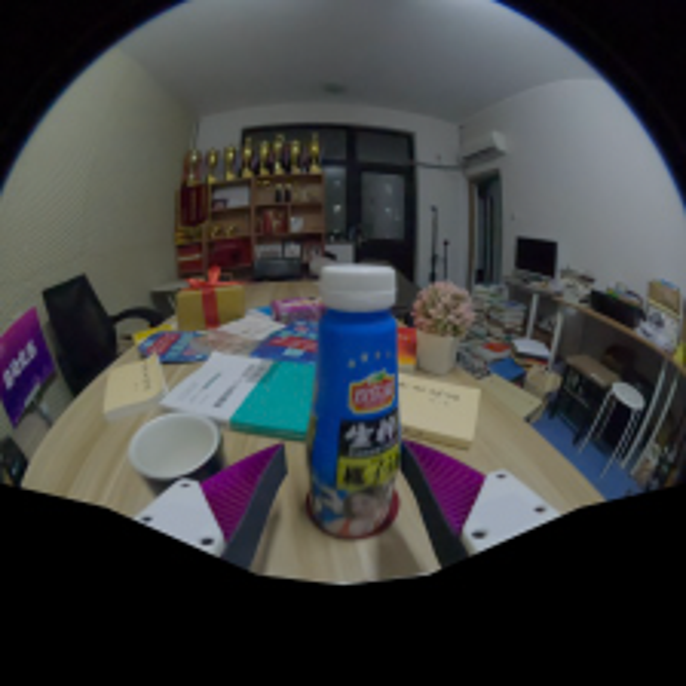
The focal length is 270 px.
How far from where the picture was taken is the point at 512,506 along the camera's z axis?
67 millimetres

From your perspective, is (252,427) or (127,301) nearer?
(252,427)

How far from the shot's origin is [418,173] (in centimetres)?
304.2

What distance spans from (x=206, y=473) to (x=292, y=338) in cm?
45.3

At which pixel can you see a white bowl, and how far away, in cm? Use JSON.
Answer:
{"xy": [173, 448], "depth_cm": 17.2}

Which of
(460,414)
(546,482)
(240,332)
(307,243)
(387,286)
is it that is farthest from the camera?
(307,243)

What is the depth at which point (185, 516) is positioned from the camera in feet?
0.217

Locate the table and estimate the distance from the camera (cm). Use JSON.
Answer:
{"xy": [491, 430], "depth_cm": 32.3}

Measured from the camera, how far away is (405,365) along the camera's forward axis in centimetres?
49.9

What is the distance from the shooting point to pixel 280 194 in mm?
2772

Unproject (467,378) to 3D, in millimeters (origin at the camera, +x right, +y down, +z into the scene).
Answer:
(229, 69, 462)

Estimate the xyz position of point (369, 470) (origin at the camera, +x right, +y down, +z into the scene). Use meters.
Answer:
(0.014, 0.074, 0.141)

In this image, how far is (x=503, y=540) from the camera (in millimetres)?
52

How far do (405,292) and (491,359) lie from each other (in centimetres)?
157.2

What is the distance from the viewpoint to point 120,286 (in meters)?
1.638

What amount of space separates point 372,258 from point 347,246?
38.2 cm

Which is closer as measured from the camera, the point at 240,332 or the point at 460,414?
the point at 460,414

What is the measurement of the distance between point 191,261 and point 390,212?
2641 mm

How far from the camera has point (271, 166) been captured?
266.4 cm

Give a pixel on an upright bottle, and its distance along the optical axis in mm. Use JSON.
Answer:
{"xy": [359, 399], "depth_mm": 130}
